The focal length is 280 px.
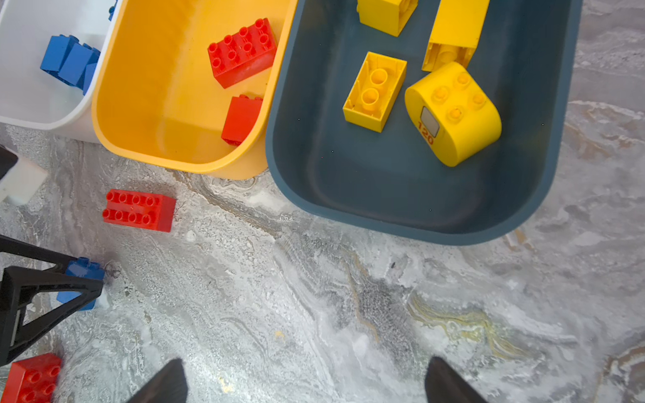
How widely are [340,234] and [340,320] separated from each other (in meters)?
0.063

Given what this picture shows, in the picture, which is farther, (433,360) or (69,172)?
(69,172)

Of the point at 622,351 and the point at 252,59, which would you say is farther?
the point at 252,59

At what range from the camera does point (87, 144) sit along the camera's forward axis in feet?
1.004

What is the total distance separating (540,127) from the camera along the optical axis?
167 millimetres

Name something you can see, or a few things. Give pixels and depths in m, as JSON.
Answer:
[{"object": "dark teal tub", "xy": [376, 188], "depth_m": 0.229}, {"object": "white tub", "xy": [31, 13], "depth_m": 0.294}, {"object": "yellow-orange tub", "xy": [160, 101], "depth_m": 0.281}]

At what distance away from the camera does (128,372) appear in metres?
0.243

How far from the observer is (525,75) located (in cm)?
20.2

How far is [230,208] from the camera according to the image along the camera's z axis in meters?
0.255

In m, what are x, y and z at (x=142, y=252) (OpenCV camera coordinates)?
(-0.179, 0.048, 0.264)

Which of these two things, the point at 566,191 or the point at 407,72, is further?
the point at 407,72

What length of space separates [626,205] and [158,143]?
378 millimetres

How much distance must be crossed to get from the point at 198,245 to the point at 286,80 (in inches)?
6.28

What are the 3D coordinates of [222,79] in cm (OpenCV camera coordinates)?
(-9.6, -10.8, 26.7)

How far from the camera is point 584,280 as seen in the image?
7.70 inches

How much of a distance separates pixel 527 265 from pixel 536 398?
80 mm

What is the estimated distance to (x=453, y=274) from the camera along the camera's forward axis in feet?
0.691

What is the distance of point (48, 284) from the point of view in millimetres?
198
